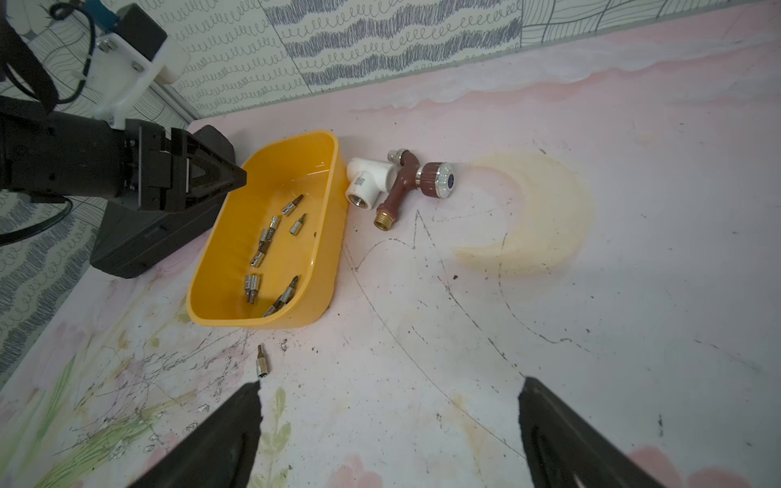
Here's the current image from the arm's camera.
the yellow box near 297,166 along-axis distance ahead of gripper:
35.6 centimeters
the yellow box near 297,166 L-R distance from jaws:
14.0 centimeters left
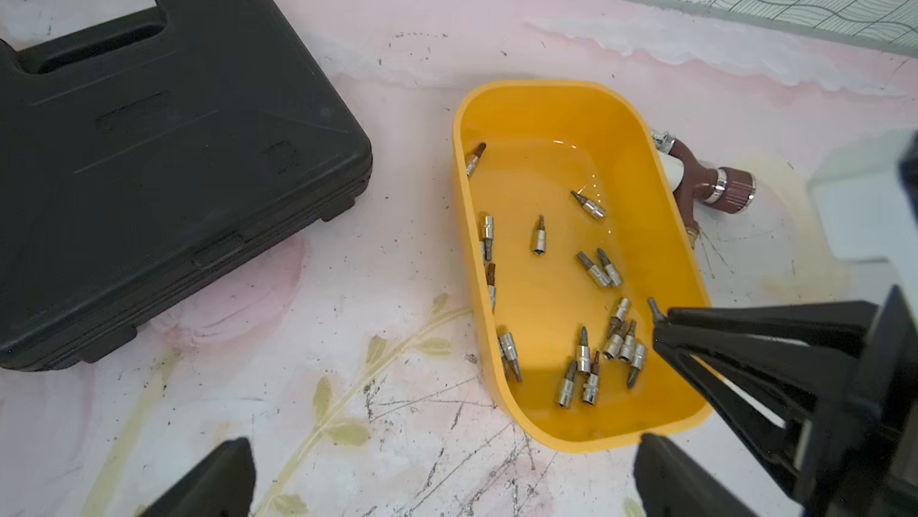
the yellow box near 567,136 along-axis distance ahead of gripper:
30.6 centimeters
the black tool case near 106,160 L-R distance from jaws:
19.5 centimeters left
